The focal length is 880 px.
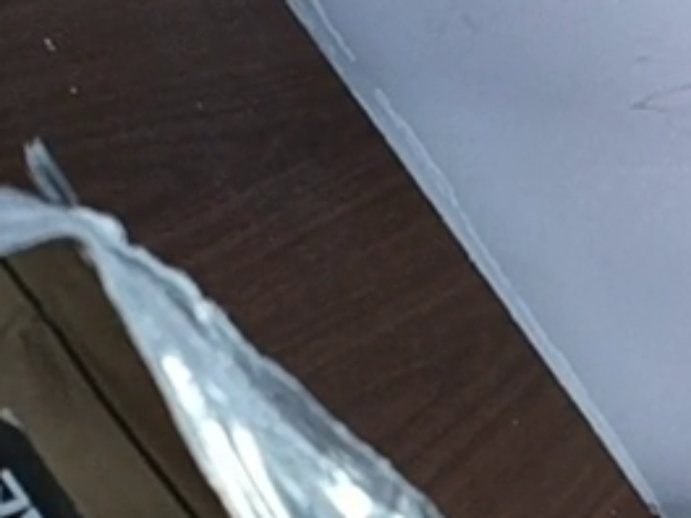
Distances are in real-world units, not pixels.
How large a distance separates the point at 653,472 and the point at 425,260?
267 mm

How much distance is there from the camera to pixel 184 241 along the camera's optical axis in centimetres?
49.5

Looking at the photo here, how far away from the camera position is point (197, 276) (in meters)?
0.49

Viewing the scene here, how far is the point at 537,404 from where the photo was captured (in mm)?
598

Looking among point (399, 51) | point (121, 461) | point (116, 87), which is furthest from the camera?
point (399, 51)

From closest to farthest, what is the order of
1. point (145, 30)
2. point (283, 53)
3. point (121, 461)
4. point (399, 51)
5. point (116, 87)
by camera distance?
point (121, 461)
point (116, 87)
point (145, 30)
point (283, 53)
point (399, 51)

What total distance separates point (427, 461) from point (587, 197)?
0.25 metres

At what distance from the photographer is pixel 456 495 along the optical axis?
510mm

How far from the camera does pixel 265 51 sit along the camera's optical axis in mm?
627

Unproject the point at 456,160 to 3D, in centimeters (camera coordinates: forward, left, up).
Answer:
(69.3, -8.7, 7.8)

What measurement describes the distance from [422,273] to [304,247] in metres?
0.10

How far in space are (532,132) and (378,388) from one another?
24.5cm

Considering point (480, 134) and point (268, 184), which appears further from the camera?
point (480, 134)

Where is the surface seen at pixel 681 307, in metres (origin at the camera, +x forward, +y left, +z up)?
(0.616, -0.248, -0.034)

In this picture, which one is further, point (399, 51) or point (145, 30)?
point (399, 51)

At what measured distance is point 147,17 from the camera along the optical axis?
57.2cm

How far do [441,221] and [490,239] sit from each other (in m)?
0.07

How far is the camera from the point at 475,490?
0.52 metres

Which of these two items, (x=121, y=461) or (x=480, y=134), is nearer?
(x=121, y=461)

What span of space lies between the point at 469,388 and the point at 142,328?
1.593ft

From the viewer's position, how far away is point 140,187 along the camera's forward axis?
497 millimetres

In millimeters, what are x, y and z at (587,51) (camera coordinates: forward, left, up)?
(600, -168, 151)

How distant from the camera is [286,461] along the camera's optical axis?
0.10 meters
